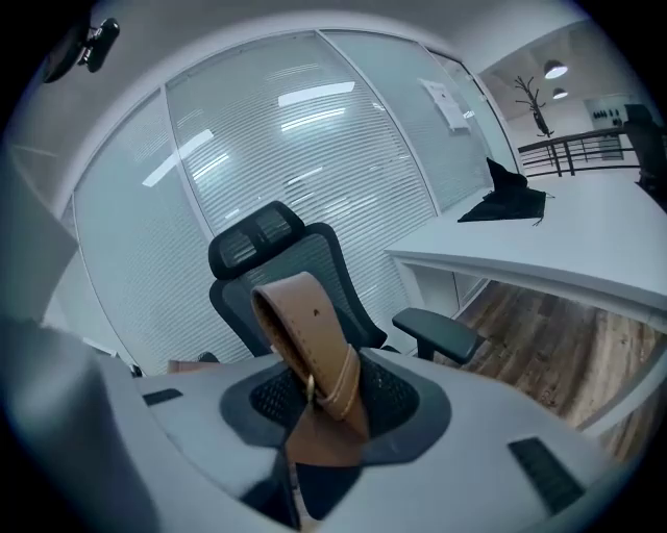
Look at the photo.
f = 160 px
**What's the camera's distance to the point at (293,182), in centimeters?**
61.6 cm

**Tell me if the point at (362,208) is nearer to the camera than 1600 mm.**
yes

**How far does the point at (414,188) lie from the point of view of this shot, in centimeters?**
74.5 cm

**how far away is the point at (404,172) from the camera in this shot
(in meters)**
0.720 m

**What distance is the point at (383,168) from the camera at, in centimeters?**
69.2 cm

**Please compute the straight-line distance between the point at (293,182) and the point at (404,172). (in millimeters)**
577 mm

